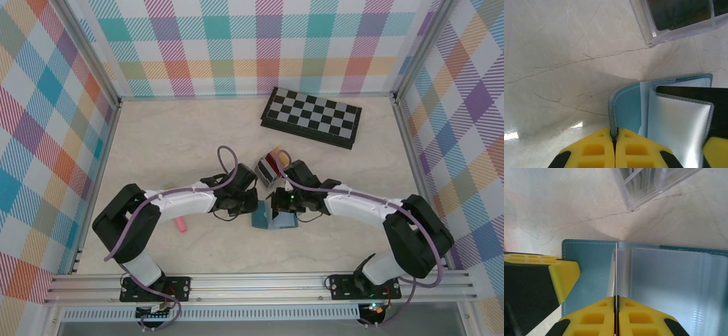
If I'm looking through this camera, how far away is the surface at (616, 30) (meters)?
0.105 m
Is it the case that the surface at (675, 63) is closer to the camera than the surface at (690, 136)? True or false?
False
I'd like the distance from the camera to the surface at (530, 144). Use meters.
0.096 m
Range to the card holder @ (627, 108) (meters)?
0.119 m
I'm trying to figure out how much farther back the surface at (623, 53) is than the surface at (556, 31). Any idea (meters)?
0.023 m
